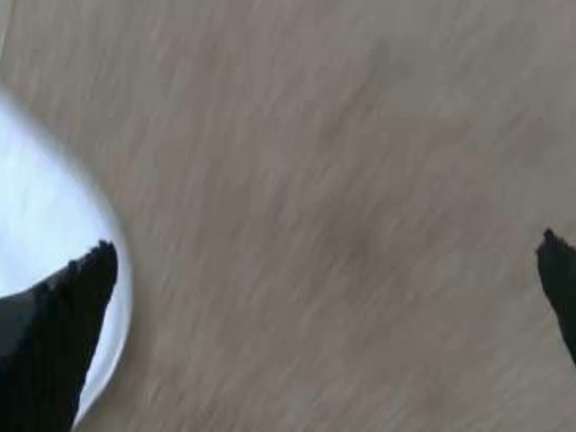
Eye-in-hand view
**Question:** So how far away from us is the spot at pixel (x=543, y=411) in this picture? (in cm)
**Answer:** The depth is 25.5 cm.

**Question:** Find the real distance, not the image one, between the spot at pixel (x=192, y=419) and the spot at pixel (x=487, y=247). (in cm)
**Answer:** 17.0 cm or so.

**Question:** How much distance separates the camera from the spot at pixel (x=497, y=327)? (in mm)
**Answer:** It's about 266 mm away.

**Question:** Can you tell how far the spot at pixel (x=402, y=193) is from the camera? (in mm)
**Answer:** The camera is 286 mm from the spot at pixel (x=402, y=193).

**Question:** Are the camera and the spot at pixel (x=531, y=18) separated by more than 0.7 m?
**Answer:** no

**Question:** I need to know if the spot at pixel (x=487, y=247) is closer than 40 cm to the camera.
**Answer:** yes

